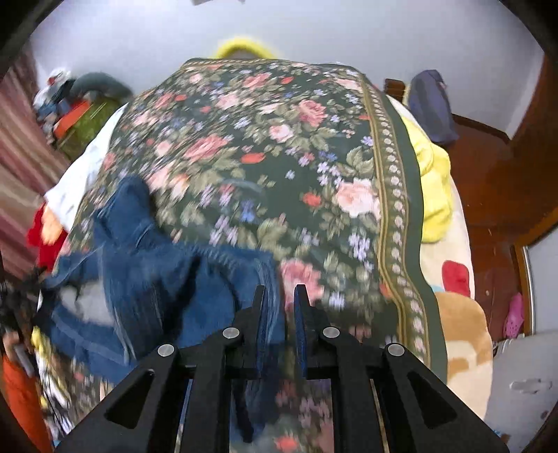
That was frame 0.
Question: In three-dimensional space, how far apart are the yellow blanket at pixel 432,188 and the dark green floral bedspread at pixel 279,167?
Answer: around 21.0 centimetres

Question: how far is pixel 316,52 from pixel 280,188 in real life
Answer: around 116.8 centimetres

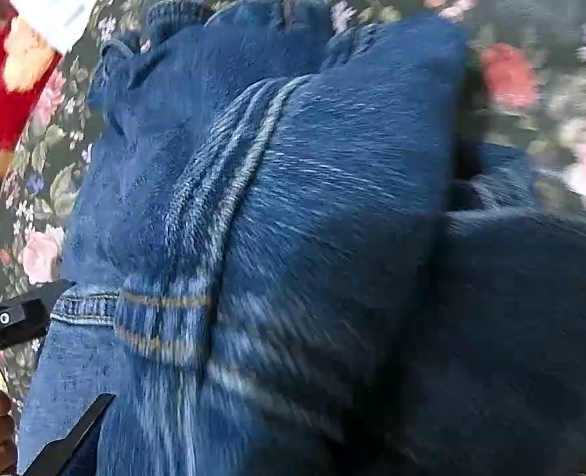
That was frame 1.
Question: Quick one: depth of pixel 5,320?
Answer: around 15.9 centimetres

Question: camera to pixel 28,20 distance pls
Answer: around 44.9 centimetres

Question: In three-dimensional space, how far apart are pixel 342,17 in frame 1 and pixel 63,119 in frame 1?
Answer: around 31.6 centimetres

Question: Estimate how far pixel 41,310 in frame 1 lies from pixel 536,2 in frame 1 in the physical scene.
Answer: around 23.2 centimetres

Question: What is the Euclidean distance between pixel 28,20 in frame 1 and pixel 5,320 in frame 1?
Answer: around 52.4 centimetres

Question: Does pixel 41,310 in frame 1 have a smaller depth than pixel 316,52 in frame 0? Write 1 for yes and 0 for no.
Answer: 1

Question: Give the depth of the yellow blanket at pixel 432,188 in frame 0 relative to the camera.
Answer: around 23.5 centimetres

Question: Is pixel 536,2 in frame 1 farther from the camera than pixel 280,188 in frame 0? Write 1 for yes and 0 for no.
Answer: 0

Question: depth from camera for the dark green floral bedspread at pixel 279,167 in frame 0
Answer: around 24.7 centimetres

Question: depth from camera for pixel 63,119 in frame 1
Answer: around 34.5 centimetres

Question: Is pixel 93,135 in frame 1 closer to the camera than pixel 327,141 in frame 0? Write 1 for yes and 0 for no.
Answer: 0

